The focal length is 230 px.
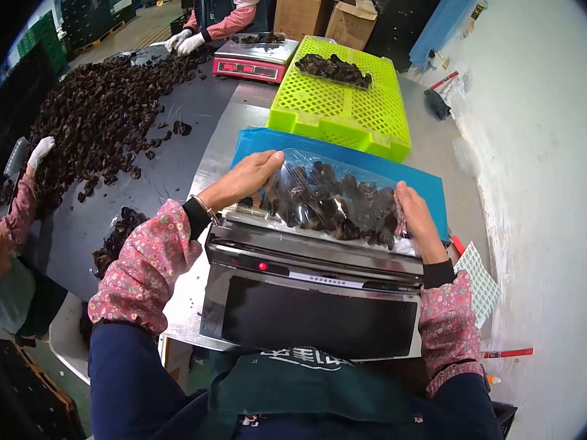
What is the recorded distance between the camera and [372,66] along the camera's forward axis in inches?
24.78

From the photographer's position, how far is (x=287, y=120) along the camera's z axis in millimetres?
504

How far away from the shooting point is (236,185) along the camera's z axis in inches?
11.93

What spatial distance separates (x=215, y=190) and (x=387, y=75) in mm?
719

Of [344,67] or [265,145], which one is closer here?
[265,145]

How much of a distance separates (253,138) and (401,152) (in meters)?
0.366

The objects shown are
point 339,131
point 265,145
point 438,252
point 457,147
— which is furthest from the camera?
point 457,147

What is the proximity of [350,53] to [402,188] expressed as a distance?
62.4 cm

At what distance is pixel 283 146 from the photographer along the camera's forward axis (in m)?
0.455

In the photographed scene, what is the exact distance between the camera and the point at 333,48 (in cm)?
64.6

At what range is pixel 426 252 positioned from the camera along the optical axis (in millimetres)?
320

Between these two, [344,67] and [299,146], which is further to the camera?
[344,67]

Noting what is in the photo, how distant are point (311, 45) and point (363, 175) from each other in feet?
2.008

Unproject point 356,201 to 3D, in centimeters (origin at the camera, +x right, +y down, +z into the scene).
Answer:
(10.5, -3.2, 36.8)

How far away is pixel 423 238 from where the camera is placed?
0.317 metres

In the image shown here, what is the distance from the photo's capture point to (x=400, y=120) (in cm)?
53.2

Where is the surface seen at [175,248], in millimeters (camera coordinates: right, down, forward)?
(-156, 37, 267)

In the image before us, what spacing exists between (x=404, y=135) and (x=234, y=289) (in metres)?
0.543

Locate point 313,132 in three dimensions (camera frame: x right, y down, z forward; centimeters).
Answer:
(4.4, -20.6, 49.9)

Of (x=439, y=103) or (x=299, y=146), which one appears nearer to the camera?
(x=299, y=146)

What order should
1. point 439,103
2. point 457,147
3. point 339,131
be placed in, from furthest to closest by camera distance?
1. point 439,103
2. point 457,147
3. point 339,131

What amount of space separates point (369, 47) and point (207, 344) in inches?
75.96

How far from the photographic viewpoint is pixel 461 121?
2.727 feet
